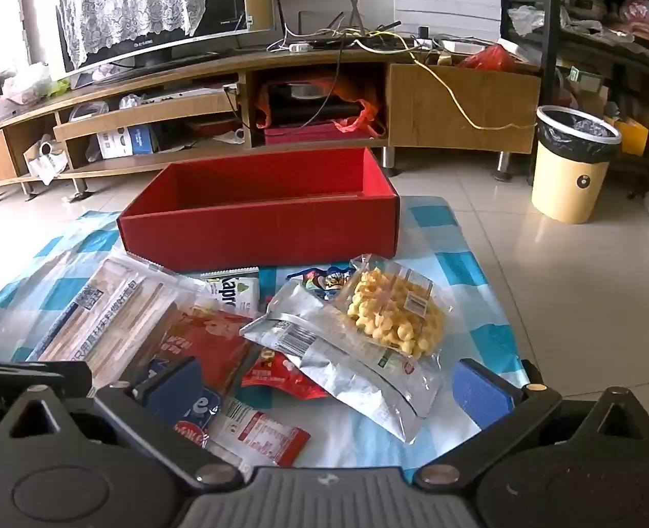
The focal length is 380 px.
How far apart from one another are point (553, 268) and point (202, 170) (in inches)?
29.59

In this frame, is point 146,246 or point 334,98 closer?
point 146,246

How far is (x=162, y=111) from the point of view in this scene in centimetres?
96.3

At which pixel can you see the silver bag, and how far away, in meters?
(350, 357), 0.245 meters

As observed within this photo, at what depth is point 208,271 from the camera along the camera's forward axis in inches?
15.40

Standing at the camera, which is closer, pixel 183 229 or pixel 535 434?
pixel 535 434

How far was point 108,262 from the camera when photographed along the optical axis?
283 mm

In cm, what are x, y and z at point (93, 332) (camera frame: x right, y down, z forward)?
(-16.9, 4.9, 24.0)

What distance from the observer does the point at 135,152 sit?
3.721ft

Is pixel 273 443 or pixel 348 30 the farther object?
pixel 348 30

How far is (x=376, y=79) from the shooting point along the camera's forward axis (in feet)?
3.574

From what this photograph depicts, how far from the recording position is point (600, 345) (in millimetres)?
574

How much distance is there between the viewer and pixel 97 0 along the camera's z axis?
2.985 feet

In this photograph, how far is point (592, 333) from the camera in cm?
59.9

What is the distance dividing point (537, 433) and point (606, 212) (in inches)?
47.73

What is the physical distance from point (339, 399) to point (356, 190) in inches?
13.26

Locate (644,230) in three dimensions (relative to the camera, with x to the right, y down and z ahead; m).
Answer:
(0.974, -0.110, 0.857)

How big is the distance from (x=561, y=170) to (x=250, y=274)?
0.863 meters
